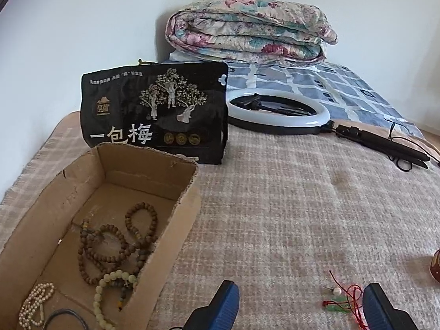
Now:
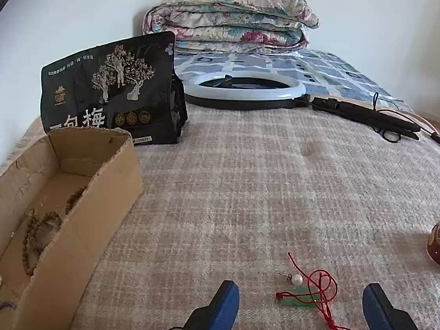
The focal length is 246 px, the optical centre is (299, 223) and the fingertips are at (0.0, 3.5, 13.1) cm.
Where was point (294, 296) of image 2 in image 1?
[336, 304]
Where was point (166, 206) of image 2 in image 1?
[225, 227]
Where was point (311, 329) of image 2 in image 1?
[347, 327]
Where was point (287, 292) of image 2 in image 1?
[331, 300]
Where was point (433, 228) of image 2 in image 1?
[436, 252]
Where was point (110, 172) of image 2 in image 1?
[186, 200]
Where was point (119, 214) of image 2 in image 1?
[184, 232]
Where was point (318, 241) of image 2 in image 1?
[351, 261]
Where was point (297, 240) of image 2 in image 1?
[335, 260]
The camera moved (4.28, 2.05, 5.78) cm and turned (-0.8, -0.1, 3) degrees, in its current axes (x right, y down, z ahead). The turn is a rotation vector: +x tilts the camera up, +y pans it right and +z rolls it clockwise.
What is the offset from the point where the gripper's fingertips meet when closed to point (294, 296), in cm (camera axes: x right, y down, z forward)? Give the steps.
Same point in image 1: (336, 304)
Lens distortion: too large to triangulate
Depth ~ 16.4 cm
Right of the camera = (x - centre x) * depth / focal length = (294 - 299) * 16.4 / 246 = -0.3 cm
Down from the camera = (y - centre y) * depth / focal length = (296 - 223) * 16.4 / 246 = 4.9 cm
Offset = (right, down, depth) - fingertips = (-0.3, 4.9, 16.4) - (0.0, 3.5, 13.1) = (-0.3, 1.4, 3.3) cm
Between the fingers? no
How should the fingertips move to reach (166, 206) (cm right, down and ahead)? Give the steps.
Same point in image 1: (225, 227)
Lens distortion: too large to triangulate
Depth ~ 20.2 cm
Right of the camera ~ -12.2 cm
Down from the camera ~ -1.5 cm
Offset = (right, down, depth) - fingertips = (-12.2, -1.5, 20.2) - (0.0, 3.5, 13.1) = (-12.2, -5.0, 7.1) cm
Between the fingers? no
